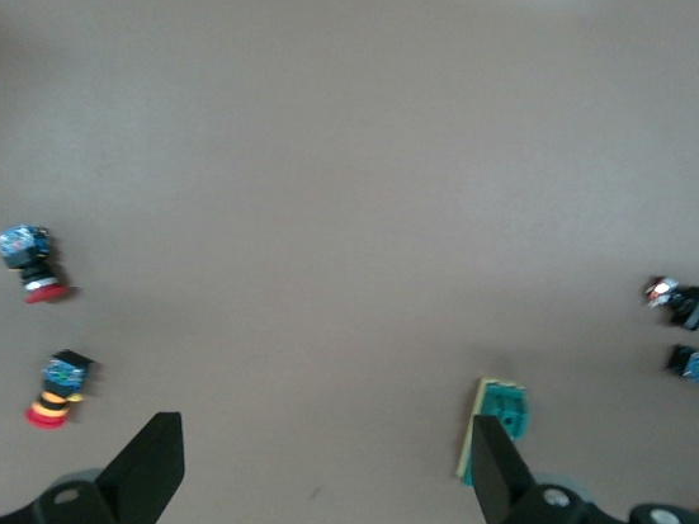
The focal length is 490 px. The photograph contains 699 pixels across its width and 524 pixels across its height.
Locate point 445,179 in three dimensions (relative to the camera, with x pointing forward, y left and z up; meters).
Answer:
(0.540, -0.106, 0.091)

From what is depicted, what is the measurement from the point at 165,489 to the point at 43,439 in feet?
1.683

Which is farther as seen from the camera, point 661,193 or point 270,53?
point 661,193

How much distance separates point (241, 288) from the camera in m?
0.539

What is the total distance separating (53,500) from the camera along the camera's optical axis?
104mm

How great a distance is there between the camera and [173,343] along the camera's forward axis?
1.773ft

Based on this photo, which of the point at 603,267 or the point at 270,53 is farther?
the point at 603,267

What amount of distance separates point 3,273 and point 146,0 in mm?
324

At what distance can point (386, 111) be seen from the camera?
20.80 inches

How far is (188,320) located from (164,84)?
251mm

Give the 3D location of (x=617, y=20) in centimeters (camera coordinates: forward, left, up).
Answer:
(53.2, -29.6, 26.7)

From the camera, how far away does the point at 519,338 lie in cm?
56.3

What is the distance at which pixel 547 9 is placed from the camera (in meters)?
0.526

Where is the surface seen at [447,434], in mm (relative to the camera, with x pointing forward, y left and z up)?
(569, -113, -200)

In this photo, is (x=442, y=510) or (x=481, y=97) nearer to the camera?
(x=481, y=97)

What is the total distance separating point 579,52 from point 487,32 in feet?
0.347

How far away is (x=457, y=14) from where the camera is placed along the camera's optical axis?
0.521 metres

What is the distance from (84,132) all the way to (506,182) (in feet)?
1.495

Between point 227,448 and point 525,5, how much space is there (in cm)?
59.0

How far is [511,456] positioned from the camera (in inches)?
4.90

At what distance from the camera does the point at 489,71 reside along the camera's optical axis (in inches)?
20.86
